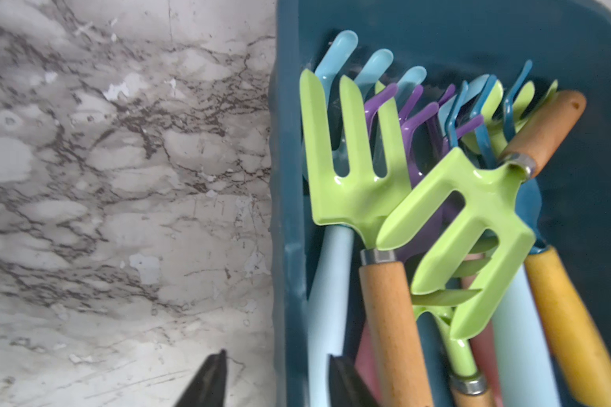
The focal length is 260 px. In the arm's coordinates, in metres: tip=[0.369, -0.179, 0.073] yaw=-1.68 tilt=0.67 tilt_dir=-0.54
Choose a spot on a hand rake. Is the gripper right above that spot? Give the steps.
Hand rake: at (498, 212)
Going straight down, the gripper lands at: (275, 365)
Error right in the image ≈ 0.121 m
Error up in the image ≈ 0.056 m
Image right, in the arm's axes = (cos(yaw), sin(yaw)) = (cos(-1.68), sin(-1.68)) = (-0.109, -0.994)
Image up, in the arm's axes = (-sin(yaw), cos(yaw)) = (0.994, -0.109)
Move = error right × image right + error up × image up = 0.121 × (-0.109, -0.994) + 0.056 × (0.994, -0.109) = (0.042, -0.126) m
Goal = tip + move = (0.369, -0.179) + (0.042, -0.126) = (0.411, -0.305) m
Distance to move = √(0.042² + (-0.126)²) = 0.133 m
Lined up (within 0.02 m)? 0.133 ≥ 0.02, so no
